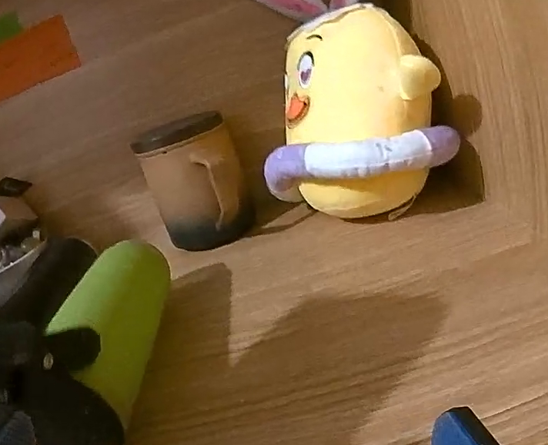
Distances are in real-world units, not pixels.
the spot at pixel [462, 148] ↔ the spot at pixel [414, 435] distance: 10.6 in
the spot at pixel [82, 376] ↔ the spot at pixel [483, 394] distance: 7.2 in
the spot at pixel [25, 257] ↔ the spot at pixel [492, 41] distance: 17.7 in
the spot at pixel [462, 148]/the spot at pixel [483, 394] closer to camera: The spot at pixel [483, 394]
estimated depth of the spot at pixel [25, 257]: 17.0 in
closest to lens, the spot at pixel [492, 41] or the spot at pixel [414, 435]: The spot at pixel [414, 435]
